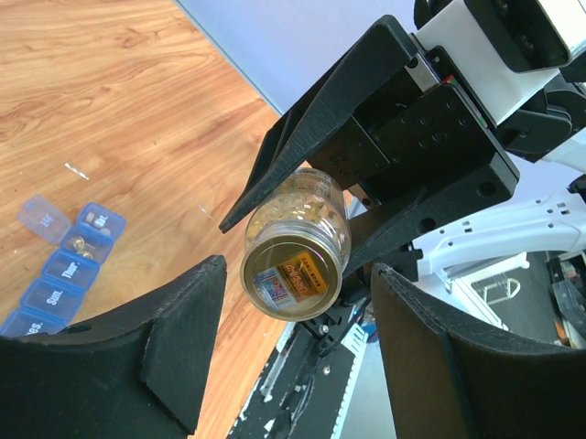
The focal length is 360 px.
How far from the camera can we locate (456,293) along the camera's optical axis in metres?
0.793

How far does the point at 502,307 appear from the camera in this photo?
2798mm

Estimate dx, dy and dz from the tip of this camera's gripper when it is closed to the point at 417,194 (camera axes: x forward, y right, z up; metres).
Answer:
(0.035, 0.062, 0.033)

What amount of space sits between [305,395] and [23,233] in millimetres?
335

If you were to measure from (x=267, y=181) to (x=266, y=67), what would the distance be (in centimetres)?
62.9

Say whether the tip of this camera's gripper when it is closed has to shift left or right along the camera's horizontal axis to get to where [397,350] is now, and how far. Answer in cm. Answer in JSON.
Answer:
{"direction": "right", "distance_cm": 3.0}

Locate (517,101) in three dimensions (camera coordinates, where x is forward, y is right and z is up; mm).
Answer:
(161, 100, 55)

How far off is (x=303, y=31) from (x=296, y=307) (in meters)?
0.648

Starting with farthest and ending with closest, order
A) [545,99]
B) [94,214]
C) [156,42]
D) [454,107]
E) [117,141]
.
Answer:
[156,42]
[117,141]
[94,214]
[545,99]
[454,107]

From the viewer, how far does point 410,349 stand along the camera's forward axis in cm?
9.4

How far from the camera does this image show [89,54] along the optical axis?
452 millimetres

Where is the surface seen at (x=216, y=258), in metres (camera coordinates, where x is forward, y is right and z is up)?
(0.139, -0.032, -0.014)

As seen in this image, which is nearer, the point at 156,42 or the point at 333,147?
the point at 333,147

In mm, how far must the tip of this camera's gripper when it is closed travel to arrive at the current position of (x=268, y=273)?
16

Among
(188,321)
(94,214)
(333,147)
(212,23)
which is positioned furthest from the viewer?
(212,23)

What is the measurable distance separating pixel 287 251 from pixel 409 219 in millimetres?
76

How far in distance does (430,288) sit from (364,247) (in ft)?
2.011

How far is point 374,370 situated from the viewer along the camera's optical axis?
0.515 metres

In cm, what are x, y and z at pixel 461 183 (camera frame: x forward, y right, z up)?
(16.7, 7.6, 1.8)

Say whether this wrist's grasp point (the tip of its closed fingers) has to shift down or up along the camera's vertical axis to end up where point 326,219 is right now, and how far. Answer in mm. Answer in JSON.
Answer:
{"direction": "up", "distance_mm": 20}

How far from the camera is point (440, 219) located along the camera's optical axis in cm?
17.8

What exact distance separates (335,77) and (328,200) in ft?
0.179

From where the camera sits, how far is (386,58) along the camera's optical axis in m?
0.148

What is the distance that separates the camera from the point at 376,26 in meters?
0.142

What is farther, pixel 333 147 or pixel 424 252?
pixel 424 252

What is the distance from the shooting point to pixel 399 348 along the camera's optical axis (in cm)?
10.4

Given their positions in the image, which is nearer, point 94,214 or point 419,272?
point 94,214
